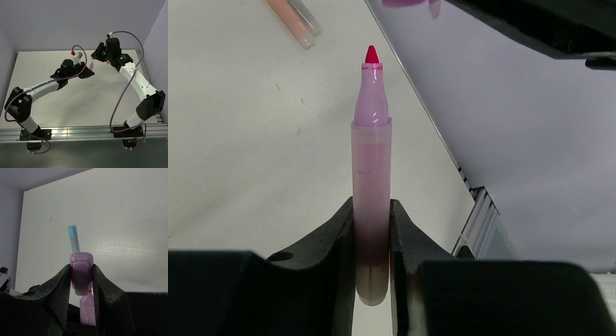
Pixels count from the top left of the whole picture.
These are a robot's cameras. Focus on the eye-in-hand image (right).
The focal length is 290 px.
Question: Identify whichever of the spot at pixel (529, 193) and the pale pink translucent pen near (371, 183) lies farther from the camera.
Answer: the spot at pixel (529, 193)

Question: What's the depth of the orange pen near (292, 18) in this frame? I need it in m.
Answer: about 0.399 m

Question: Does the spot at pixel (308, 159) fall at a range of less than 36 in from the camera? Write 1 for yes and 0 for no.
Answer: 1

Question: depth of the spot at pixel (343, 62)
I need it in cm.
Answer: about 47.0 cm

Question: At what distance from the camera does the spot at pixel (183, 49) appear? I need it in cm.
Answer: about 29.8 cm

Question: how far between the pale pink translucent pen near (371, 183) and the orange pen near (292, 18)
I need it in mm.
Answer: about 387 mm

